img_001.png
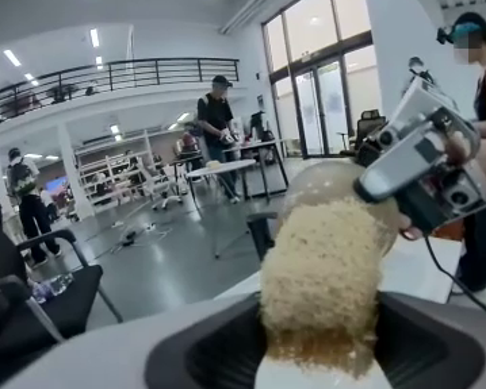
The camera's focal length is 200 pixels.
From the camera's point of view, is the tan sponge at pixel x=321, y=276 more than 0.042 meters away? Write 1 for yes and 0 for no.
1

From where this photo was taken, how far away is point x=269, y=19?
It's 4.87 meters away.

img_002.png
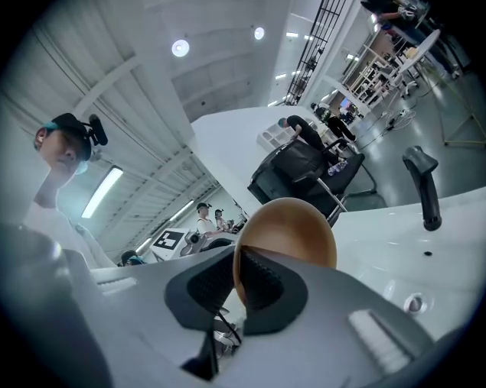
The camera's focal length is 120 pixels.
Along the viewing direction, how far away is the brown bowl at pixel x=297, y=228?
Maybe 0.14 meters.

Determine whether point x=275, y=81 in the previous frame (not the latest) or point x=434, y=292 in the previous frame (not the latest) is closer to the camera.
Should be point x=434, y=292 in the previous frame (not the latest).

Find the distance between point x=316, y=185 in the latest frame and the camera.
Around 1.06 meters.

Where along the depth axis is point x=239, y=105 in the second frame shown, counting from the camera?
Somewhere near 5.92 meters.

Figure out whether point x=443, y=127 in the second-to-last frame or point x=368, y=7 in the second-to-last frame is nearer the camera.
Pretty sure it's point x=443, y=127 in the second-to-last frame.

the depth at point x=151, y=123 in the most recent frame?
It's roughly 1.33 meters from the lens.

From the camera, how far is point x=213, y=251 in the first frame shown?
Roughly 1.75 meters.

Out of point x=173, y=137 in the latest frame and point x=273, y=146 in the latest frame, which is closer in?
Going with point x=173, y=137 in the latest frame.

